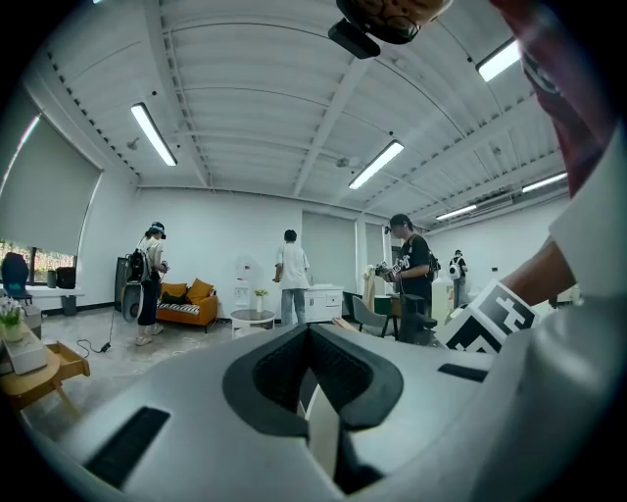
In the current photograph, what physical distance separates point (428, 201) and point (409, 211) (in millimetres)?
701

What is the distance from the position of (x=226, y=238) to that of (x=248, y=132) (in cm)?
188.5

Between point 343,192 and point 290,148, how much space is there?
1.608 metres

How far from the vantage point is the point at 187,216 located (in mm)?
2429

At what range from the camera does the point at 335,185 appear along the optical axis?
290.6cm

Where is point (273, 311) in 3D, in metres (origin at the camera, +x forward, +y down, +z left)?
(2.727, 1.176, 0.702)

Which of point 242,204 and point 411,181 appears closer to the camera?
point 411,181

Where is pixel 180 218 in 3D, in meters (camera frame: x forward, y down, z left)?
(2.372, -0.664, 2.585)

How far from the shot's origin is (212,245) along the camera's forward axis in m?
2.534

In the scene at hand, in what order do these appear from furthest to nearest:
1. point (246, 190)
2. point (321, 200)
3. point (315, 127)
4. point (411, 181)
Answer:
point (321, 200) > point (246, 190) > point (411, 181) > point (315, 127)

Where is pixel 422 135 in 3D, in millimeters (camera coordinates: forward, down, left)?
(1418, -1586, -1548)

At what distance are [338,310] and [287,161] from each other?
9.320 feet

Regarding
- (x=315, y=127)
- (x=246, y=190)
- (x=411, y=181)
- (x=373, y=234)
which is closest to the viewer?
(x=315, y=127)

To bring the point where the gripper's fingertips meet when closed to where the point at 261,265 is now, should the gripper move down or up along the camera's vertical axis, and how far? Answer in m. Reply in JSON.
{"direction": "down", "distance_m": 0.219}

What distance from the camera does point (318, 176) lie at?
2640mm

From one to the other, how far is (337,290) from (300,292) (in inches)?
39.76

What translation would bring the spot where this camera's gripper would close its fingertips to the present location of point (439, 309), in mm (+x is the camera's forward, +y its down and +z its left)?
(353, 183, -517)

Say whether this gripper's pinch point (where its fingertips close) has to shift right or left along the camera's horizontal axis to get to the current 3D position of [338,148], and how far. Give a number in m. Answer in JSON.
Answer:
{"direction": "right", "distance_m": 0.417}

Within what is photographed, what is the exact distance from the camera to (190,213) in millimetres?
2455

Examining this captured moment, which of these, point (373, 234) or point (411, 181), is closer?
point (411, 181)

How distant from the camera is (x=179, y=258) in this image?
229.0 cm

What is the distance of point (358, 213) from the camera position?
3.795m

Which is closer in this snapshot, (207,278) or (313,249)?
(207,278)

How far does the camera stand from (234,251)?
8.726 feet

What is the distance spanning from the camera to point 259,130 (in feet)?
5.222

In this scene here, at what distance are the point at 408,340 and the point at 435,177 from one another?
3.336 metres

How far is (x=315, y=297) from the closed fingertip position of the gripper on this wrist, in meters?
2.575
